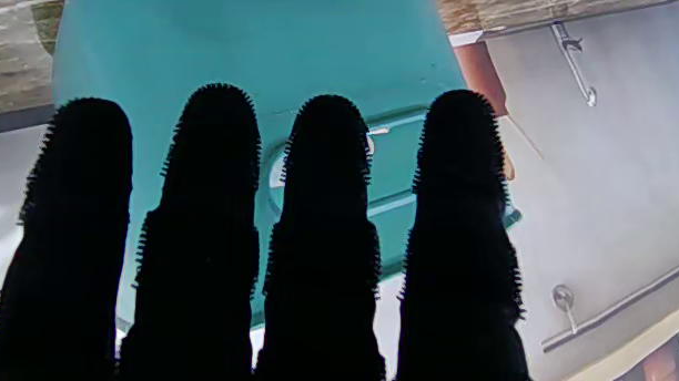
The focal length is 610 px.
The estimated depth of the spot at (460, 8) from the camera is 51.9cm.
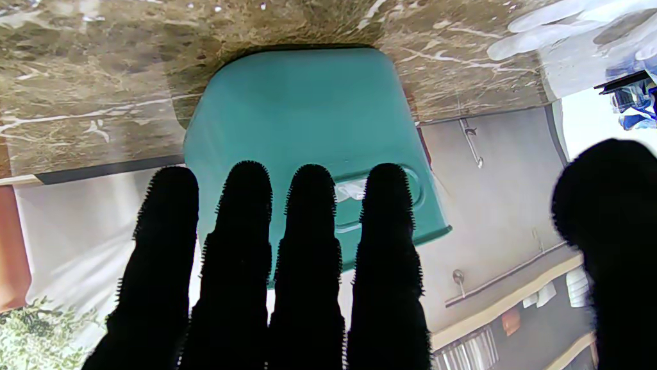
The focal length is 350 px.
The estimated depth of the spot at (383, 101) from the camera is 25.2cm.
